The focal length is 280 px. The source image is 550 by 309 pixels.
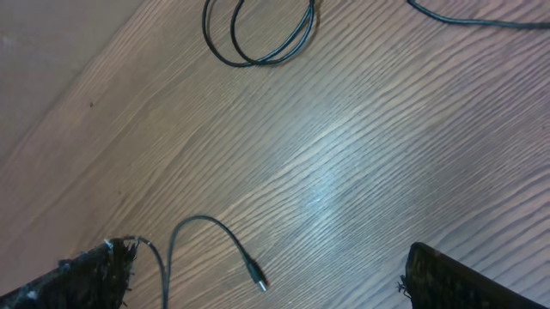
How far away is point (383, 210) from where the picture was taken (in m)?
0.313

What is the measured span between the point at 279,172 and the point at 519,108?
0.263m

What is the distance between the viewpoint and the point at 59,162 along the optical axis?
1.653 feet

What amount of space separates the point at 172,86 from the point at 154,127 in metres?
0.070

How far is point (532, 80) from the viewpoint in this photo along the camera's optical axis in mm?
278

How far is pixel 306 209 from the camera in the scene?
13.50 inches

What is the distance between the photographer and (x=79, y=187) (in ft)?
1.576

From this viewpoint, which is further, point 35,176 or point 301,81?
point 35,176

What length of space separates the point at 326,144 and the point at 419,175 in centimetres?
10.9

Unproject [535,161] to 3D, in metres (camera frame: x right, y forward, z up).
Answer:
(0.258, 0.271, -0.009)

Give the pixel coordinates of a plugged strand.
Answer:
(199, 217)

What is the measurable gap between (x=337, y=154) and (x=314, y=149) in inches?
1.10

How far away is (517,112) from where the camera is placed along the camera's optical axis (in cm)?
27.9

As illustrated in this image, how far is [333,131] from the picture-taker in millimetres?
341

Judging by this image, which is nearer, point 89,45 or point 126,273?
point 126,273

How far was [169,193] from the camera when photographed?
41.4 centimetres

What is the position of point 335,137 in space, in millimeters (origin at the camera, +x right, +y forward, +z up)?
(77, 339, 18)

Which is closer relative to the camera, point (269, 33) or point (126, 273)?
point (126, 273)
